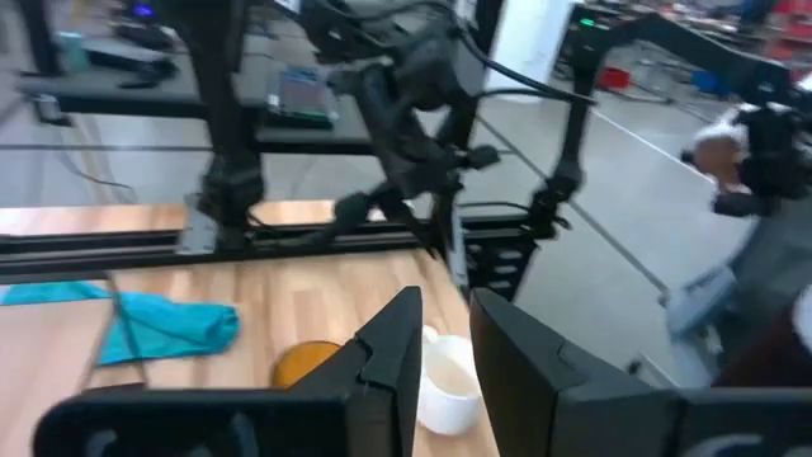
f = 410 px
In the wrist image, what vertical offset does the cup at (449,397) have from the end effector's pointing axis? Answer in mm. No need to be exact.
Aligning the fingers with the cup at (449,397), as seen in the wrist camera, takes a vertical move of 266 mm down.
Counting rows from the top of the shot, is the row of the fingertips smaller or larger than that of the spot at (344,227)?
The row number is larger for the fingertips.
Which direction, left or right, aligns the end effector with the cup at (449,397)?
Relative to my fingers, the cup at (449,397) is on my right.
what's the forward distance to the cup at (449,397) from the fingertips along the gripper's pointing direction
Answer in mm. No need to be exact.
In the gripper's forward direction, the gap from the tips to the cup at (449,397) measures 261 mm.
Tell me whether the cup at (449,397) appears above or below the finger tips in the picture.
In the picture, the cup at (449,397) is below the finger tips.
